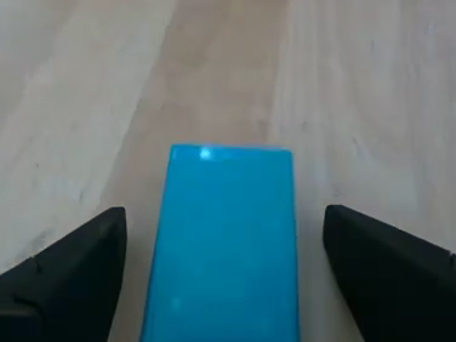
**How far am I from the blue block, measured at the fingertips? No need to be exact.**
22 millimeters

